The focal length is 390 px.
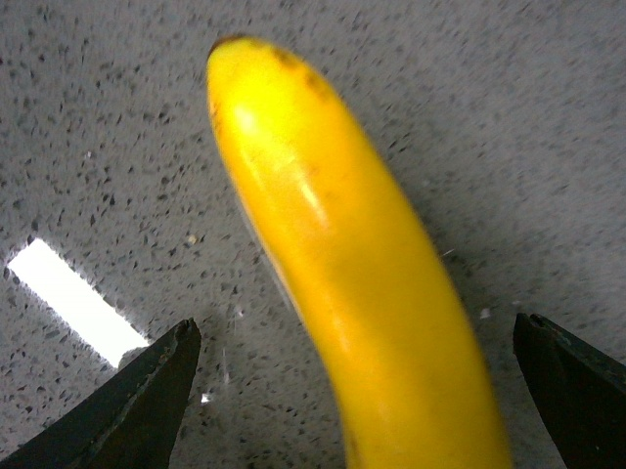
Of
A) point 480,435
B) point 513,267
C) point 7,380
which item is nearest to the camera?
point 480,435

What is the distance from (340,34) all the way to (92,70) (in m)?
0.085

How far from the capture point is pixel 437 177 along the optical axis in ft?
0.449

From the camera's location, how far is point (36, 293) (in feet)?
0.372

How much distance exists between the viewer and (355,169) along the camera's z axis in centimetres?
8.9

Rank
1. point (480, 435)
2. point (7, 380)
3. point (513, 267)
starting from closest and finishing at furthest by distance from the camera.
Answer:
point (480, 435) → point (7, 380) → point (513, 267)

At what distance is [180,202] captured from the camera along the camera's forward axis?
124mm

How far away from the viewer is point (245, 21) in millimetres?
135

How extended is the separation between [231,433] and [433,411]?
0.064 metres

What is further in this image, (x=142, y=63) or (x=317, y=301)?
(x=142, y=63)

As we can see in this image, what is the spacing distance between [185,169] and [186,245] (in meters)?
0.025

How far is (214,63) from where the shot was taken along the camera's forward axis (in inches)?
3.84

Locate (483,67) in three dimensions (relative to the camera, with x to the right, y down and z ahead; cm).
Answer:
(6.4, -6.5, 14.6)

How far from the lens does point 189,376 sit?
94 millimetres

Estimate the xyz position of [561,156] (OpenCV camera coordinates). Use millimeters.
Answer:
(94, -31, 146)

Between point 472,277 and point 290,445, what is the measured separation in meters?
0.081

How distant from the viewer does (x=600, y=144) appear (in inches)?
5.86

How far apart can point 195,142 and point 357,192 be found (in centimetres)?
6.6

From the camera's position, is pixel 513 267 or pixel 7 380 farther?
pixel 513 267

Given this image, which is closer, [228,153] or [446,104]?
[228,153]

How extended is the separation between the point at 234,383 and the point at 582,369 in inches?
3.53

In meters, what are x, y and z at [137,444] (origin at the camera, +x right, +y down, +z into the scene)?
(-0.033, 0.038, 0.072)

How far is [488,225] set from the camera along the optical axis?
5.39 inches
